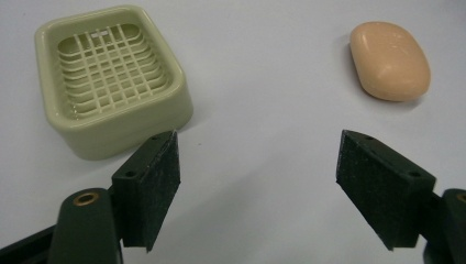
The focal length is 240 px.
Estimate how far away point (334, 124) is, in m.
0.178
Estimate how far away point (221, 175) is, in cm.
15.2
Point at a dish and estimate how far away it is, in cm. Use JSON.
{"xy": [177, 87], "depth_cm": 15.2}
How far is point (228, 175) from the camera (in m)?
0.153
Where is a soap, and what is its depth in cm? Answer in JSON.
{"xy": [389, 61], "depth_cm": 18.5}
